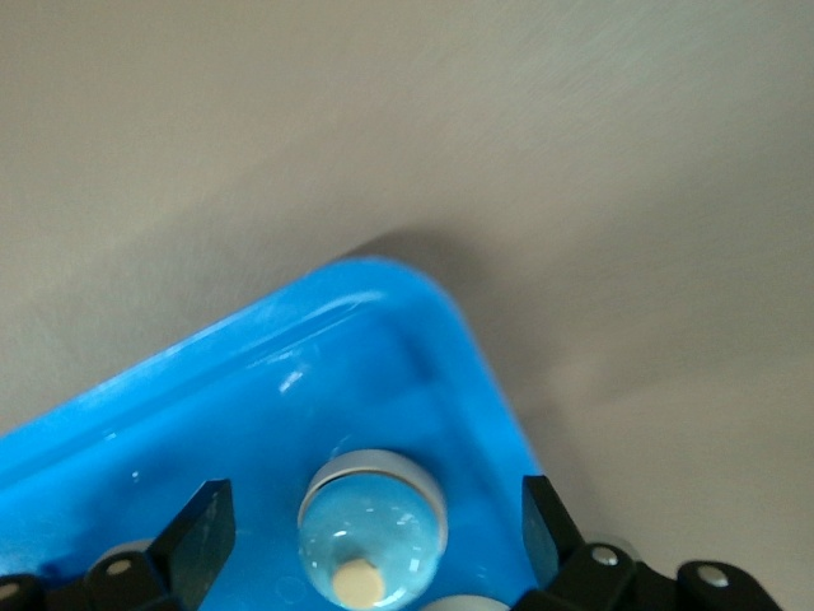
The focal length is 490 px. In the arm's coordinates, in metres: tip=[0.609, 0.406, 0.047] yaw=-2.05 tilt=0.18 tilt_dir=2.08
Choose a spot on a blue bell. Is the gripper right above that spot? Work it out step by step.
Blue bell: at (372, 522)
Spot straight below the gripper: (394, 418)
Gap right in the picture ≈ -0.005 m
Gap up in the picture ≈ -0.026 m
Picture right, in the arm's axes = (cos(yaw), sin(yaw)) = (cos(-2.05), sin(-2.05)) = (-0.461, -0.887)
Picture up, in the arm's axes = (-sin(yaw), cos(yaw)) = (0.887, -0.461)
Move = gap right × picture right + gap up × picture up = -0.005 × (-0.461, -0.887) + (-0.026) × (0.887, -0.461) = (-0.021, 0.016) m
Goal = tip + move = (0.609, 0.406) + (-0.021, 0.016) = (0.588, 0.422) m
Length of the move = √((-0.021)² + 0.016²) = 0.026 m
Lined up (within 0.02 m)? 0.026 ≥ 0.02, so no
